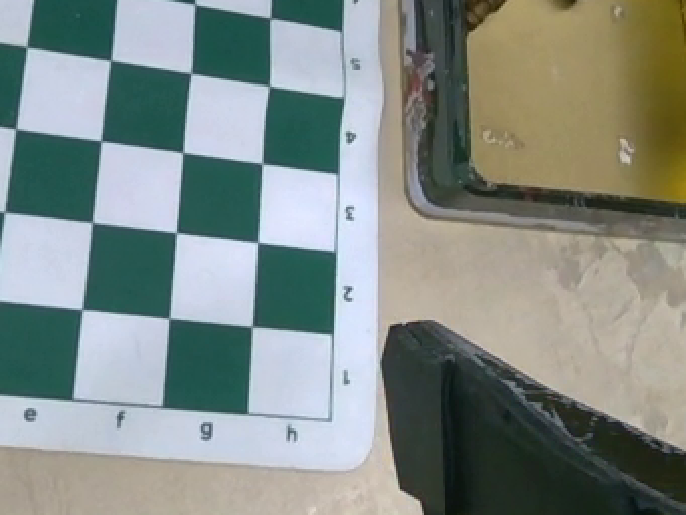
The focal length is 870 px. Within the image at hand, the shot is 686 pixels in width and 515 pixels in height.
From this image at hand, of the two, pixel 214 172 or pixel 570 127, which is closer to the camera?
pixel 214 172

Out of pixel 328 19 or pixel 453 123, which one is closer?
pixel 453 123

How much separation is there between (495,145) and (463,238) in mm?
51

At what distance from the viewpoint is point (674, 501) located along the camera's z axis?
8.1 cm

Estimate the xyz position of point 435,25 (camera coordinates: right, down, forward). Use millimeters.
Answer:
(41, -106, 400)

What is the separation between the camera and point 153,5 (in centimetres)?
38.4

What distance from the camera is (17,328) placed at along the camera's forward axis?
13.22 inches

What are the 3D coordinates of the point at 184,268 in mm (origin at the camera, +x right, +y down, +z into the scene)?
(-69, 5, 369)

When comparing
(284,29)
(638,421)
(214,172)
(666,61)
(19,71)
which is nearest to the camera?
(19,71)

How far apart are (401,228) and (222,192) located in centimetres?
8.8

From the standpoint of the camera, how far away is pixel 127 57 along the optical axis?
1.228 feet

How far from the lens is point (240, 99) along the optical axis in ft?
1.289

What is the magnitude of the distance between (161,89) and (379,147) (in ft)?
0.355

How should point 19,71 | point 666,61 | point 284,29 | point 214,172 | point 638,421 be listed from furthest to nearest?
point 666,61 > point 638,421 > point 284,29 > point 214,172 > point 19,71

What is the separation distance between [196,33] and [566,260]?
21.2cm

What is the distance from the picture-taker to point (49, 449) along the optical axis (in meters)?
0.334

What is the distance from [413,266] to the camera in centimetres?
41.6

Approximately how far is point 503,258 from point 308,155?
108 mm

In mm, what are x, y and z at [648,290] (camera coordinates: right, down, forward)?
(149, 15, 467)

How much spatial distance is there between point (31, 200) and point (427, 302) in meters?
0.186

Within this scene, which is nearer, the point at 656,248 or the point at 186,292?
the point at 186,292

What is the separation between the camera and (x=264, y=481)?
0.369 metres

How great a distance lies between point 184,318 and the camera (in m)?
0.365
